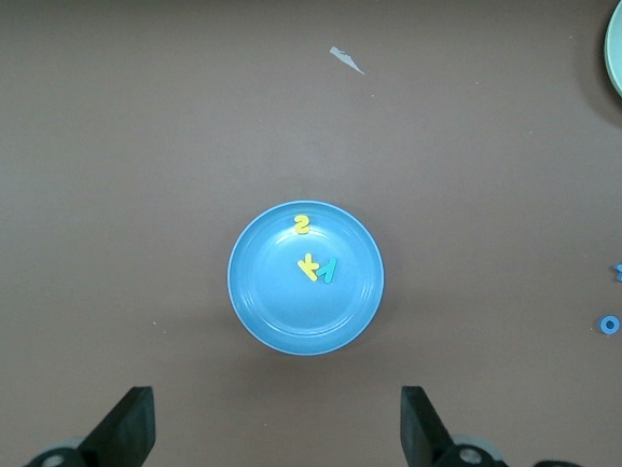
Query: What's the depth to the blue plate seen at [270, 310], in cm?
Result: Depth: 54 cm.
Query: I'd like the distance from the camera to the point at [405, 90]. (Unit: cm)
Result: Somewhere near 55 cm.
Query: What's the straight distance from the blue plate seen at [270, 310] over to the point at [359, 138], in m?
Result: Around 0.25 m, point to point.
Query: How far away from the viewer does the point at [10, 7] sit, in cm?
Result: Looks like 54 cm.
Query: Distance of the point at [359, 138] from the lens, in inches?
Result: It's about 22 in away.
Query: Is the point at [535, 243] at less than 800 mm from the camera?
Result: yes
